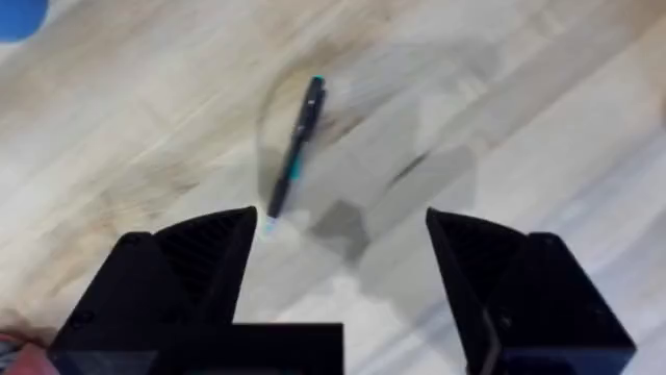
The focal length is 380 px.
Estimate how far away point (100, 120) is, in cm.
33.2
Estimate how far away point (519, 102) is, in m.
0.335
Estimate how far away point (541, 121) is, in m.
0.337
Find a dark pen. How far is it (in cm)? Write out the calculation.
Pixel: (315, 94)
Opposite edges: (271, 228), (321, 77)
Apparent size = sqrt((321 - 271)^2 + (228 - 77)^2) = 159 px
Physical size ≈ 13.9 cm
Distance from the camera = focal length * physical size / apparent size = 380 * 13.9 / 159 = 33.2 cm
